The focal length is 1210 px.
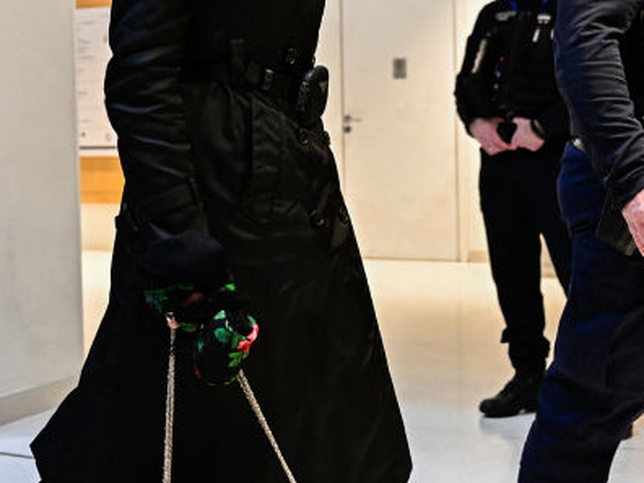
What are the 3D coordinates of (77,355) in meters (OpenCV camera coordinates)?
(-0.89, 0.41, 4.44)

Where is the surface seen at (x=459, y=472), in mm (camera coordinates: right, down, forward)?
(389, 652, 3430)

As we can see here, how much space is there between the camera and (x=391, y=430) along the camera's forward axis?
175 cm

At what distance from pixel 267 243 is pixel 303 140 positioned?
0.16 m

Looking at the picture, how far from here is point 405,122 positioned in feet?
29.5

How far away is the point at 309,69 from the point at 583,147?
576 millimetres

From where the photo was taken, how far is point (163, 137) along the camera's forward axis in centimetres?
153

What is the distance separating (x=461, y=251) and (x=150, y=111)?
24.4ft

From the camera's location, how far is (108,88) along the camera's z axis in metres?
1.55

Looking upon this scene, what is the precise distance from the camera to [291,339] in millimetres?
1642

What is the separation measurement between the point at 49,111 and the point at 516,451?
2.00 m

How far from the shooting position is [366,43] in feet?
29.8

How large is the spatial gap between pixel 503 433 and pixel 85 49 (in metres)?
7.21

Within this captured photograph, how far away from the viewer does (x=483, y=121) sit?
4275 mm

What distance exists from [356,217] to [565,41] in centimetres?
732

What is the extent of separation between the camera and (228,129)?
161 cm

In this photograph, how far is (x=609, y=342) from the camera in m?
2.06

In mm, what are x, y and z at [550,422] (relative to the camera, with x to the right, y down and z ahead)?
(409, 322, 2164)
